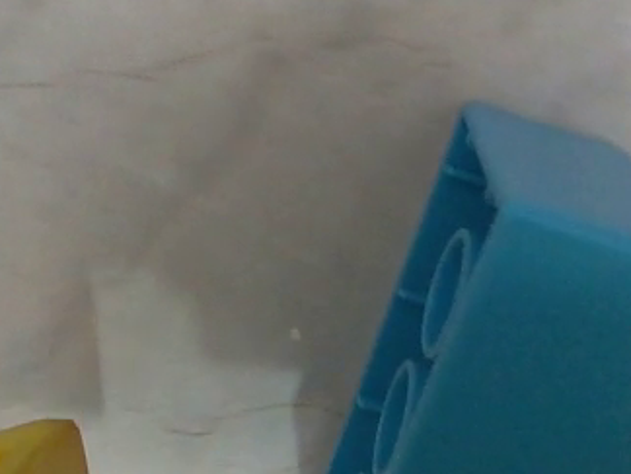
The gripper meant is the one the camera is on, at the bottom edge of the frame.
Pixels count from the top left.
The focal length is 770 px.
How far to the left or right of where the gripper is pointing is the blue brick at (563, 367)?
It's 0.7 inches to the right.
